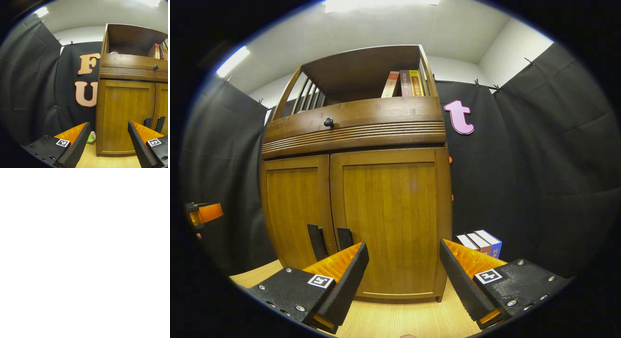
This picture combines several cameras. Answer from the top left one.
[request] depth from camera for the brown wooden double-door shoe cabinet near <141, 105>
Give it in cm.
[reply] 27 cm
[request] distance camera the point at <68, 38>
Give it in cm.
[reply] 123 cm
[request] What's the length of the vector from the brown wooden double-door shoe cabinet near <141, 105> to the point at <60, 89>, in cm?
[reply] 88 cm
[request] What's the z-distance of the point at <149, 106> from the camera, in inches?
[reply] 10 in
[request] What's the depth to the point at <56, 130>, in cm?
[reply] 78 cm
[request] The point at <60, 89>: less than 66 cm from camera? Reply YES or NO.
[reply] NO
